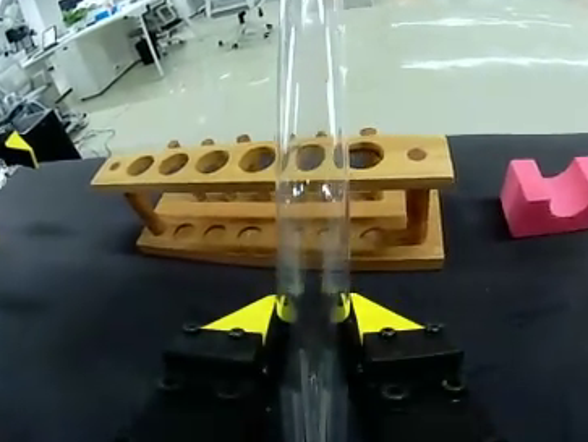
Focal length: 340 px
Say the depth of the notched block at column 558, row 196.
(A) 0.2 m (B) 0.4 m (C) 0.3 m
A
is point column 404, row 125 further away than 3 m from cam
(A) No (B) Yes
A
For this image, determine the depth of point column 214, row 52.
(A) 1.9 m (B) 1.2 m (C) 0.8 m (D) 3.0 m
D
whether point column 415, row 18 is farther from the viewer than point column 430, row 361
(A) Yes (B) No
A
Under 0.71 m from the camera, point column 430, row 127?
(A) No (B) Yes
A
